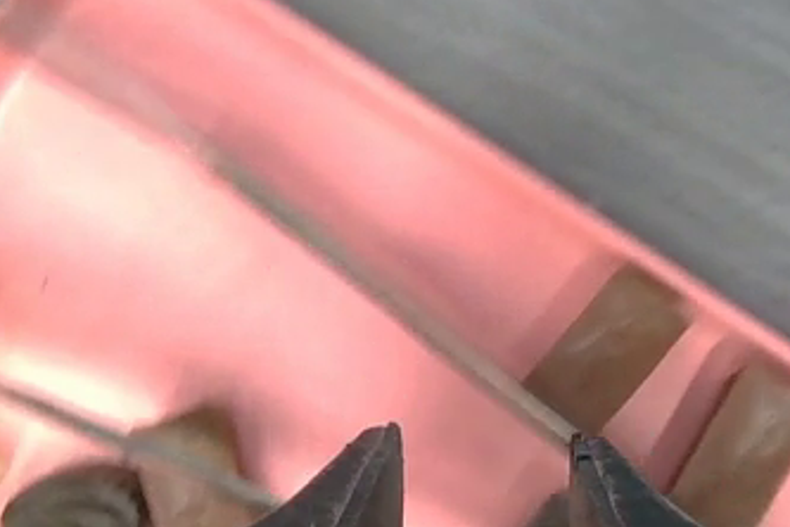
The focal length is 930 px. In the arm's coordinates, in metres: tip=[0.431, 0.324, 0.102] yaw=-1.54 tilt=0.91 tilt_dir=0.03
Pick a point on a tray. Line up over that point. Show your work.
Tray: at (122, 288)
Where the gripper would land: (493, 426)
Gap right in the image ≈ -0.090 m
Gap up in the image ≈ 0.033 m
Image right, in the arm's axes = (cos(yaw), sin(yaw)) = (cos(-1.54), sin(-1.54)) = (0.031, -1.000)
Image up, in the arm's axes = (-sin(yaw), cos(yaw)) = (1.000, 0.031)
Move = gap right × image right + gap up × image up = -0.090 × (0.031, -1.000) + 0.033 × (1.000, 0.031) = (0.030, 0.091) m
Target = tip + move = (0.431, 0.324) + (0.030, 0.091) = (0.461, 0.415) m
Distance to move = √(0.030² + 0.091²) = 0.096 m
Lined up already (within 0.02 m)? 0.096 ≥ 0.02, so no
